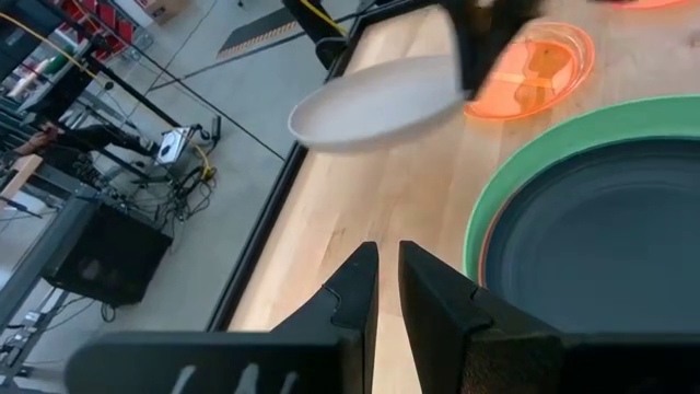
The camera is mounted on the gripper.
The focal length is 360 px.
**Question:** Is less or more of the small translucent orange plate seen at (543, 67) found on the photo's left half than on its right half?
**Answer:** less

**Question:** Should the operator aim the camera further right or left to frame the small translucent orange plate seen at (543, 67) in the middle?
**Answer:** right

